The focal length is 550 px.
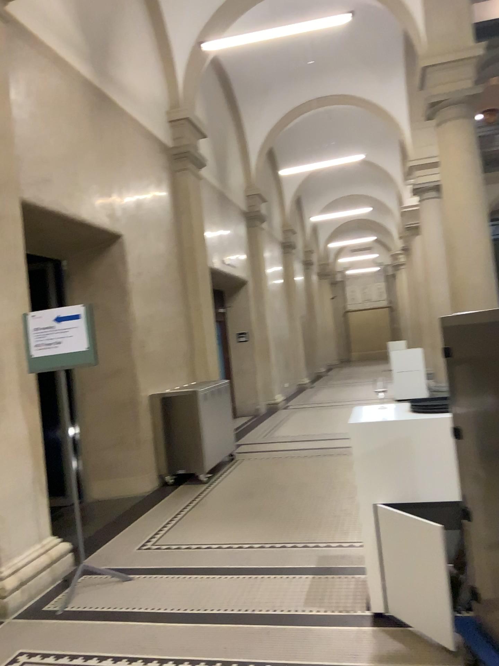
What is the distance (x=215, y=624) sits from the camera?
2.90 metres

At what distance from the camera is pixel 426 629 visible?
8.37ft

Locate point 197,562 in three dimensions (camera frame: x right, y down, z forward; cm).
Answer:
(-36, 155, 373)

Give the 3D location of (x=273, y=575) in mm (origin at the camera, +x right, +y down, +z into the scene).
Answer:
(138, 1501, 3416)

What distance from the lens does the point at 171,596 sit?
10.8ft

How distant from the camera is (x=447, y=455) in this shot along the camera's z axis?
8.86 ft

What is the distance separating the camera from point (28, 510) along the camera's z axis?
369 centimetres

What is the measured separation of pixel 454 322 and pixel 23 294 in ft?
9.63

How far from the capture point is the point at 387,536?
8.93 ft

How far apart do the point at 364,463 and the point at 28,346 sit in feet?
7.67

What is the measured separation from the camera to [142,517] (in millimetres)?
4812

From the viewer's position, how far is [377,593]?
2832 mm

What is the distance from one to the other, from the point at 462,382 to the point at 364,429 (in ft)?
2.73

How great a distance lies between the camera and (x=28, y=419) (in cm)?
375

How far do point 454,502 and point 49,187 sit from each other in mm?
3759

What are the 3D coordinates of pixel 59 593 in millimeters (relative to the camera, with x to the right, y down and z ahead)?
(-1178, 1617, 3424)

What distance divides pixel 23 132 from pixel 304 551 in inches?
148
